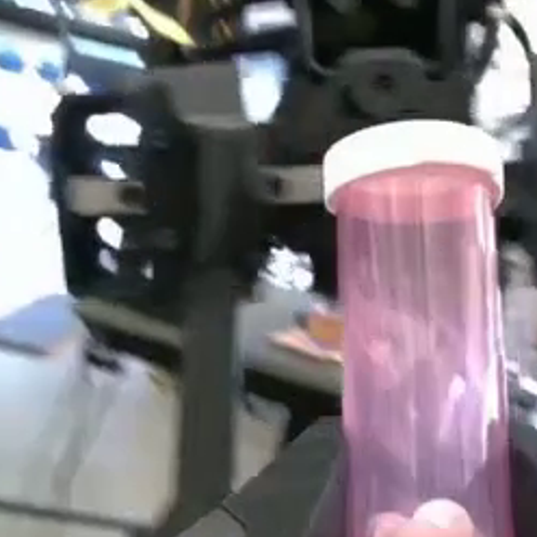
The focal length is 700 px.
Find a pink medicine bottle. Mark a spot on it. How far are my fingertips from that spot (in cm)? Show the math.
Where the fingertips would meet: at (415, 458), depth ~ 11.0 cm
Pink medicine bottle: at (414, 169), depth ~ 9.9 cm
Forward = object depth - fingertip depth = 9.9 - 11.0 = -1.1 cm
Right of the fingertips ~ -0.1 cm
Down from the fingertips ~ -4.3 cm
Total distance = sqrt(forward**2 + right**2 + down**2) = sqrt((-1.1)**2 + (-0.1)**2 + (-4.3)**2) = 4.4 cm
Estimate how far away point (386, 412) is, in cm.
9.6
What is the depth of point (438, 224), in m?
0.10
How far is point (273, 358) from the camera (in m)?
0.97
